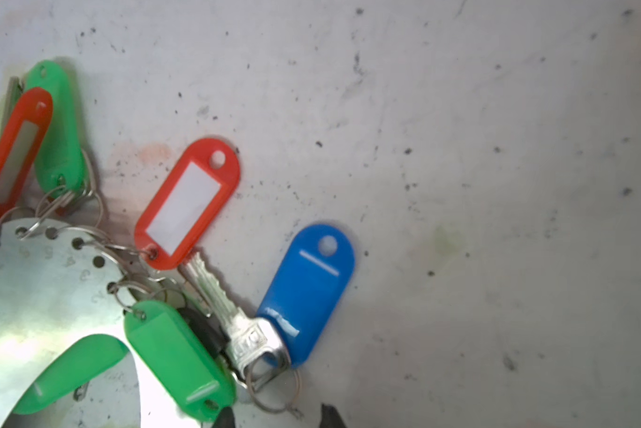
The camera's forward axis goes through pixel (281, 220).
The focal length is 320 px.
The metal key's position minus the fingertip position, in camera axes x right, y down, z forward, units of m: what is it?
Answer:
-0.006, -0.019, 0.015
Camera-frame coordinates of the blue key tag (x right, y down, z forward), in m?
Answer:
0.013, 0.009, 0.103
